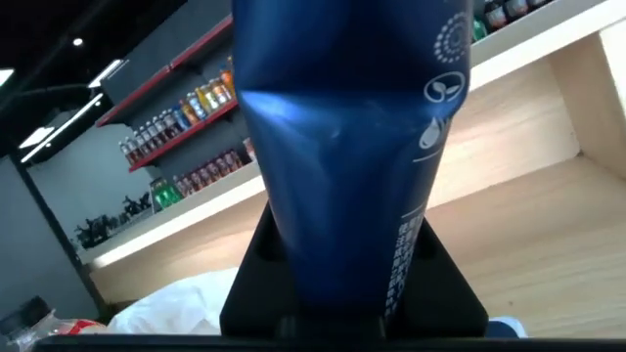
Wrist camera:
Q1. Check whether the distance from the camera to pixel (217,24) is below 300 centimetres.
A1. Yes

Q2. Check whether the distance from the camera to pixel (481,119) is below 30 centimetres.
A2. No

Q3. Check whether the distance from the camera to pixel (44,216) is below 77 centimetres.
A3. Yes

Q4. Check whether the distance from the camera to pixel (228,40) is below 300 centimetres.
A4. Yes

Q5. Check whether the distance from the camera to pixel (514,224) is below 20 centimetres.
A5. No

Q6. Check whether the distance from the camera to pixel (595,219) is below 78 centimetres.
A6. Yes

